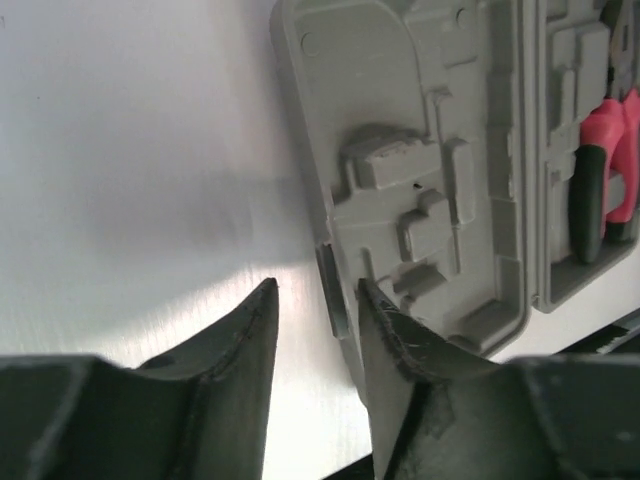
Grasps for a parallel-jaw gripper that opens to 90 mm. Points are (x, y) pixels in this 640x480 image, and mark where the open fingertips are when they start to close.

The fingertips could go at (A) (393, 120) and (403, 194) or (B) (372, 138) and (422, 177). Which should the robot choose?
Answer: A

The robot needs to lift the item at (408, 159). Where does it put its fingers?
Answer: [[388, 110], [401, 206]]

